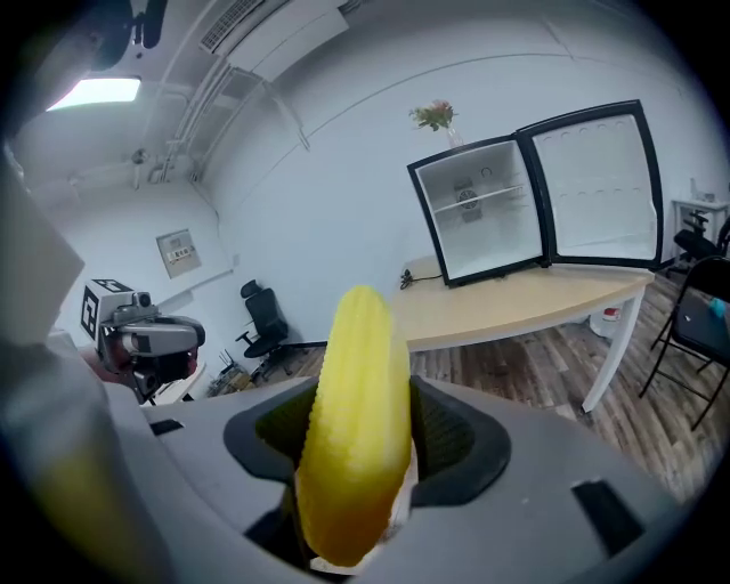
Quick one: depth of the spot at (289, 250) (m)? A rough figure will do. Digits only. 1.7
Quick one: depth of the light wooden table at (513, 302) (m)? A rough figure will do. Digits only. 0.4
Quick one: depth of the spot at (327, 295) (m)? A rough figure will do. Digits only. 1.8
Quick one: depth of the small black fridge at (479, 222) (m)? A rough figure will do. Digits only. 0.7
Quick one: depth of the office chair at (264, 314) (m)? A rough figure will do. Digits only. 2.0
Quick one: depth of the spot at (233, 199) (m)? A rough figure will do. Digits only. 1.6
I'd like the distance from the camera to the spot at (248, 275). Measure in m. A rough figure will do. Digits only. 2.0
distance camera the spot at (505, 362)
Measure in m. A rough figure will do. Digits only. 0.9
